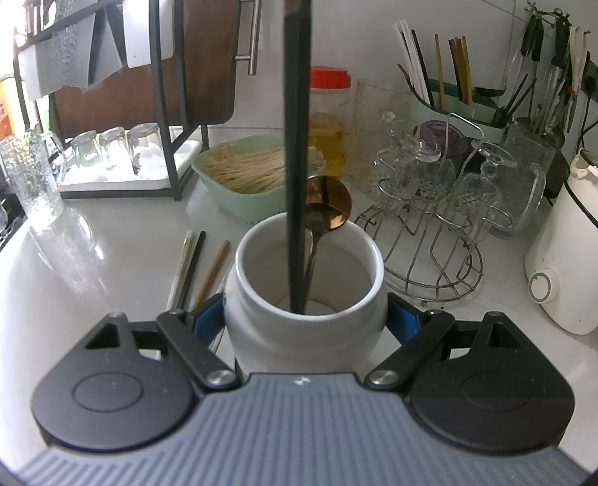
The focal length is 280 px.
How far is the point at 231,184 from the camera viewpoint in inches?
12.52

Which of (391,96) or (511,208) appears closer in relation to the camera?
(511,208)

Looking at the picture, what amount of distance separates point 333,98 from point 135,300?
0.344m

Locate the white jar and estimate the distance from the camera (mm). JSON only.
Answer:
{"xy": [305, 343], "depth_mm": 94}

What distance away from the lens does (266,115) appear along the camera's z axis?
453mm

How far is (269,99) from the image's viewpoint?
0.432 meters

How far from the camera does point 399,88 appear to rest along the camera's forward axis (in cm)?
39.1

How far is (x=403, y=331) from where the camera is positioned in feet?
0.339

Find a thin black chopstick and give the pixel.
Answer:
(297, 150)

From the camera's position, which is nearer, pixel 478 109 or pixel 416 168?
pixel 416 168

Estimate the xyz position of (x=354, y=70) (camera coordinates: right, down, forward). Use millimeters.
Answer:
(82, -256, 386)

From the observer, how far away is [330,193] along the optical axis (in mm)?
122

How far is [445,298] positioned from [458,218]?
119 mm

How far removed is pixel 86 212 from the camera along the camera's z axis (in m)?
0.333

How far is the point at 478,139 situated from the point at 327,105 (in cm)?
22.6

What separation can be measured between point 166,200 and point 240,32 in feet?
0.902

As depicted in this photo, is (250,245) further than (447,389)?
Yes

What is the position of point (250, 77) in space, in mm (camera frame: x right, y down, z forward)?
(-86, -250, 399)

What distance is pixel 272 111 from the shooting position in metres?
0.449

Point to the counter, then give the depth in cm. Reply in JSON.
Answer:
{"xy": [93, 269], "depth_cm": 25.5}
